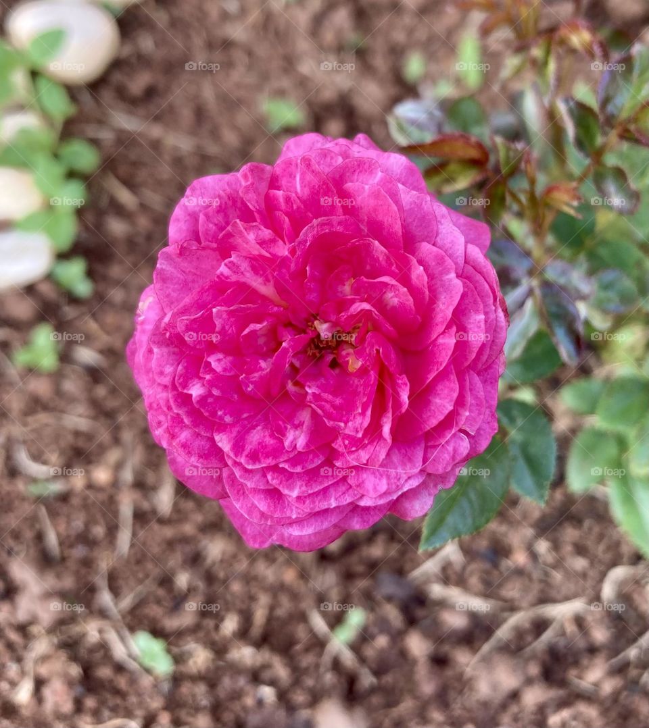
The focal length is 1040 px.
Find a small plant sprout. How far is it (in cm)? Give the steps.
Pixel: (153, 654)
Endpoints: (137, 632), (169, 677)
Size in the image = sqrt((169 - 137)^2 + (677 - 632)^2) = 55 px
Real size: about 1.6 cm
Depth = focal length * real size / size in the image = 1040 * 1.6 / 55 = 30.3 cm
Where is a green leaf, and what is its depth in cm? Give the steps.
Pixel: (469, 498)
Endpoints: (422, 550), (507, 450)
Size in the image = sqrt((507 - 422)^2 + (550 - 450)^2) = 131 px
Real size: about 2.9 cm
Depth = focal length * real size / size in the image = 1040 * 2.9 / 131 = 23.0 cm
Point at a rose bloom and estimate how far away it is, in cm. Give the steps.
Pixel: (320, 341)
Endpoints: (297, 548), (343, 140)
Size in the image = sqrt((343 - 297)^2 + (548 - 140)^2) = 411 px
Real size: about 7.9 cm
Depth = focal length * real size / size in the image = 1040 * 7.9 / 411 = 20.0 cm
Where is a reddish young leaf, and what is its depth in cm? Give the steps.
Pixel: (452, 148)
Endpoints: (403, 147), (488, 151)
Size in the image = sqrt((488 - 403)^2 + (151 - 147)^2) = 85 px
Real size: about 1.9 cm
Depth = focal length * real size / size in the image = 1040 * 1.9 / 85 = 23.2 cm
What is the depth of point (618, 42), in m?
0.264
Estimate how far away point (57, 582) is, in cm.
30.4
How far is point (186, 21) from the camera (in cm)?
34.7
